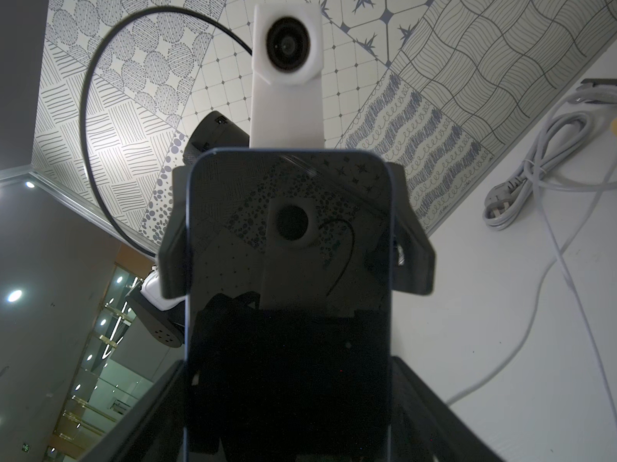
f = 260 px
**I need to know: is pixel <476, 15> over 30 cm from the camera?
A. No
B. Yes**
B. Yes

